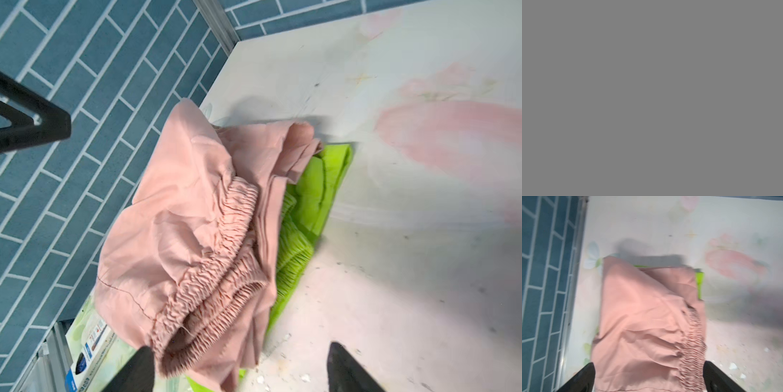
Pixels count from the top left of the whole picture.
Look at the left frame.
the green shorts near (321, 186) depth (from camera): 11.1 in
the gathered pink waistband near (213, 261) sideways correction: Left 0.6 in
